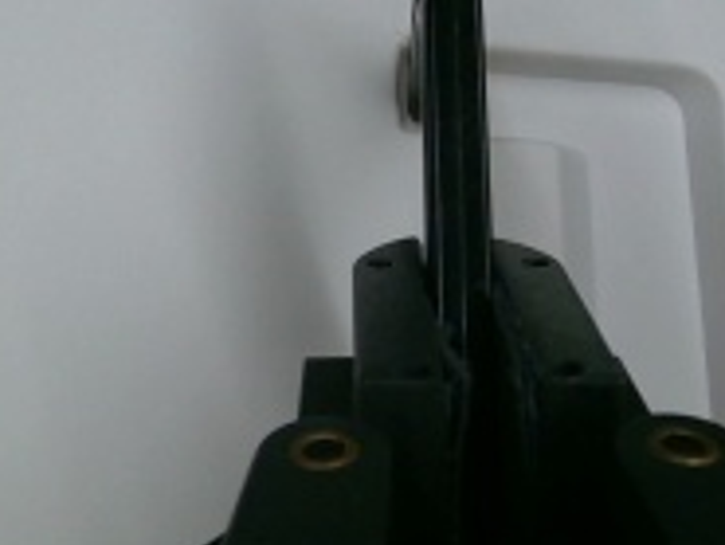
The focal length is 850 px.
(1) Is the spot at [464, 217] or is the spot at [656, 499] the farther one from the camera?
A) the spot at [464, 217]
B) the spot at [656, 499]
Solution: A
(2) what is distance of the spot at [487, 378] to the camera
A) 15.4 cm
B) 9.1 cm
C) 25.9 cm
Solution: B
(3) Depth of the spot at [519, 354] from the viewer?
A) 5.6 cm
B) 8.1 cm
Solution: B
(4) depth from camera for the spot at [534, 448]
A) 7.6 cm
B) 4.5 cm
C) 2.6 cm
D) 12.9 cm
Solution: A
(5) Give me the range from the camera to the spot at [433, 284].
A) 9.8 cm
B) 6.2 cm
C) 3.9 cm
Solution: A
(6) depth from camera for the spot at [452, 421]
A) 2.3 cm
B) 1.2 cm
C) 4.2 cm
D) 7.9 cm
Solution: D
(7) What is the Euclidean distance between the spot at [519, 354] and the spot at [656, 499]?
A) 13.5 cm
B) 7.3 cm
C) 2.1 cm
D) 3.9 cm
Solution: C
(8) What's the distance between the spot at [534, 448] and the spot at [487, 378] (centimetres)?
Solution: 1.6 cm
